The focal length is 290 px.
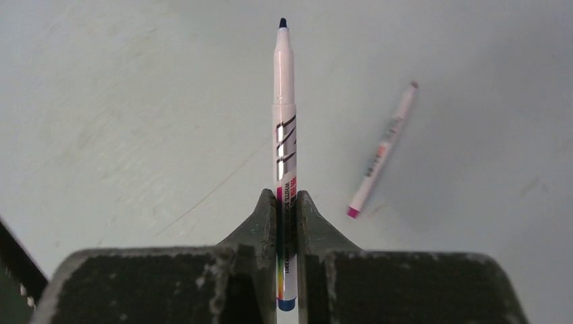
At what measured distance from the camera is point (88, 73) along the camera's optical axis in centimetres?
27.0

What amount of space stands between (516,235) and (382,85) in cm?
17.9

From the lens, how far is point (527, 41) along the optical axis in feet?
0.87

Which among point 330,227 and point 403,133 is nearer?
point 330,227

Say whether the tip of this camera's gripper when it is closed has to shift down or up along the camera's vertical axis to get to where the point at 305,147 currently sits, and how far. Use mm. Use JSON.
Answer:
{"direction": "up", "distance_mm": 31}

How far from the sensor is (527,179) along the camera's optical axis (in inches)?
10.17

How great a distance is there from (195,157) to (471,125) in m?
0.25

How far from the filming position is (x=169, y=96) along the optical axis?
267 millimetres

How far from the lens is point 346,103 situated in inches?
10.40

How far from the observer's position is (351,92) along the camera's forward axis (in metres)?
0.27

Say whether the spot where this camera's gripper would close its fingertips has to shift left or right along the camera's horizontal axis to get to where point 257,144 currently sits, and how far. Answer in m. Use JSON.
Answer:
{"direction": "left", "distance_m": 0.027}

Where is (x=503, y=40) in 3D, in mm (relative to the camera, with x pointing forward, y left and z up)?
(265, -197, 112)

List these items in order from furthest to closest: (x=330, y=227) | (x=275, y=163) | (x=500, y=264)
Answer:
(x=500, y=264) > (x=275, y=163) > (x=330, y=227)

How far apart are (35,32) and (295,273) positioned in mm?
331

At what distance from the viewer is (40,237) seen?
0.26 metres

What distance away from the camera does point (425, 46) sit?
26.6 cm

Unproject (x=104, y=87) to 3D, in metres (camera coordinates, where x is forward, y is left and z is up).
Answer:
(0.269, 0.172, 0.070)

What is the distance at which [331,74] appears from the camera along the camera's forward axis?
0.872 feet

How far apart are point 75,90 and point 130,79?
2.09 inches

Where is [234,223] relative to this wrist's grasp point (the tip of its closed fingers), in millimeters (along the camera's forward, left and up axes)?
(112, 48, -37)

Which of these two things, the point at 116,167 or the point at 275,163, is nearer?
the point at 275,163

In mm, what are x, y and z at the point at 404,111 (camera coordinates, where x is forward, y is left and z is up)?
(258, -102, 45)

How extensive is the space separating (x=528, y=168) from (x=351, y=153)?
160 mm

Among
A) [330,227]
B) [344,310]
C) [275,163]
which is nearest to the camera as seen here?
[344,310]

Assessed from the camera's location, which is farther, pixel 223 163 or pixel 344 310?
pixel 223 163

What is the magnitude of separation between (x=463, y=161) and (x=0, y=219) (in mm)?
426

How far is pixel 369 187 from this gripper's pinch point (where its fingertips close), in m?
0.12
